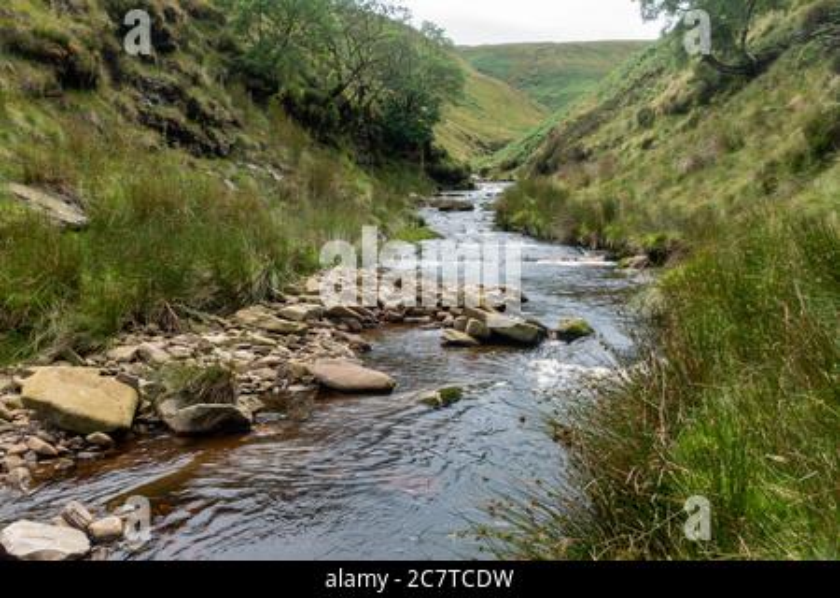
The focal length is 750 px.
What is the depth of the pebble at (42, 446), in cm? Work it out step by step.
Endpoints: (26, 439), (57, 456)
Physical size: about 23.5 cm
Size in pixels = sqrt((57 - 26)^2 + (456 - 439)^2) = 35 px
Depth = focal length * physical size / size in pixels = 750 * 23.5 / 35 = 503.6 cm
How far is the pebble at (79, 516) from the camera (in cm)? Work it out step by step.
Endpoints: (64, 507), (90, 523)
Physical size: about 17.1 cm
Size in pixels = sqrt((90 - 64)^2 + (523 - 507)^2) = 31 px
Depth = focal length * physical size / size in pixels = 750 * 17.1 / 31 = 413.7 cm
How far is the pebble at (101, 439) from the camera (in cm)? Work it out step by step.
Endpoints: (86, 436), (114, 443)
Physical size: about 20.4 cm
Size in pixels = sqrt((114 - 86)^2 + (443 - 436)^2) = 29 px
Depth = focal length * physical size / size in pixels = 750 * 20.4 / 29 = 527.6 cm
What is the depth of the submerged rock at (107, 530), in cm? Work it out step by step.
Endpoints: (87, 528), (124, 528)
Physical size: about 19.2 cm
Size in pixels = 124 - 87 = 37 px
Depth = focal length * physical size / size in pixels = 750 * 19.2 / 37 = 389.2 cm
